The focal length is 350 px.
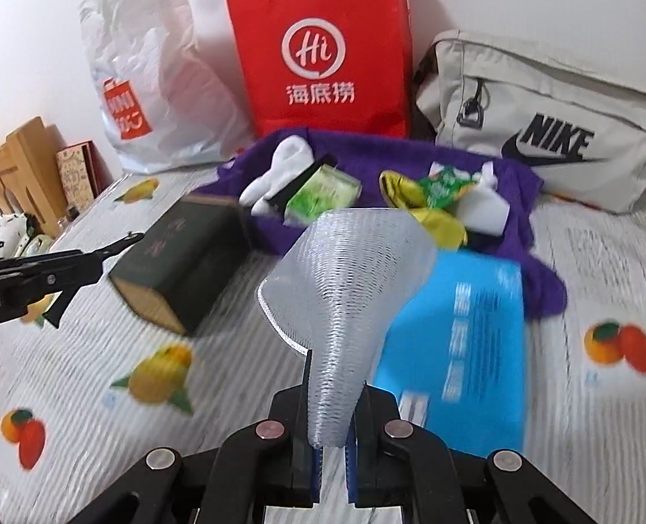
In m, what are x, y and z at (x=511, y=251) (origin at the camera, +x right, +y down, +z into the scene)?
(0.156, -0.010, 0.261)

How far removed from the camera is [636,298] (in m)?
0.243

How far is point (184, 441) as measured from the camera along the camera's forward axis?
0.213 meters

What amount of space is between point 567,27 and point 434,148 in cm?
32.5

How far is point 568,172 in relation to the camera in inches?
13.27

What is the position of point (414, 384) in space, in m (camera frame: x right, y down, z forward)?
(0.047, 0.064, 0.171)

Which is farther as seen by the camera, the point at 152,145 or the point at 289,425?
the point at 152,145

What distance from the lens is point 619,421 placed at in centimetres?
16.9

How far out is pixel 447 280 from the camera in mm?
217

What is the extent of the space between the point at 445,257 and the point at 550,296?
0.110 m

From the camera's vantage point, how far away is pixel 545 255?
0.980 ft

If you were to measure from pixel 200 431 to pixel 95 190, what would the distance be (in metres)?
0.840

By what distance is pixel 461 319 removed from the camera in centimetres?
19.4

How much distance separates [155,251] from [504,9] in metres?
0.558

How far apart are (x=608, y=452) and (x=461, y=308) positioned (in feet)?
0.528

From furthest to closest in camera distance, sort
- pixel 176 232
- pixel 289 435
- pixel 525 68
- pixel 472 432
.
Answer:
pixel 525 68
pixel 176 232
pixel 472 432
pixel 289 435

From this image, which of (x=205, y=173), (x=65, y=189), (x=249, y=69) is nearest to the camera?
(x=249, y=69)

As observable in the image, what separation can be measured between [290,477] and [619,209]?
1.604 feet

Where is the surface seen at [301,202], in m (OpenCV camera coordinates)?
(-0.021, -0.058, 0.338)

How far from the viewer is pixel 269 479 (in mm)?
65

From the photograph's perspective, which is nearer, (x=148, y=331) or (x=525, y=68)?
(x=148, y=331)

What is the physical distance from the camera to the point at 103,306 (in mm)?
323
